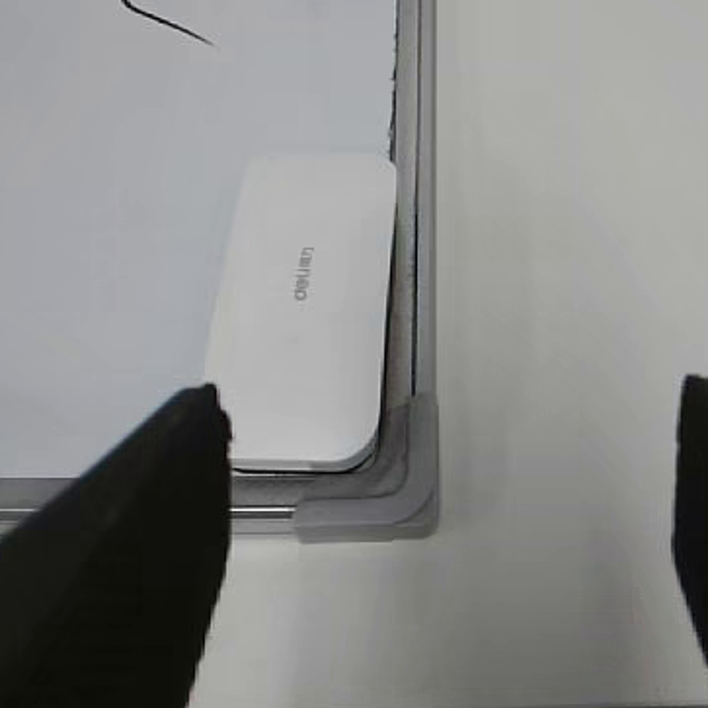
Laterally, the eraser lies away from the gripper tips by 2 inches to the left.
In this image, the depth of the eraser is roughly 14 inches.
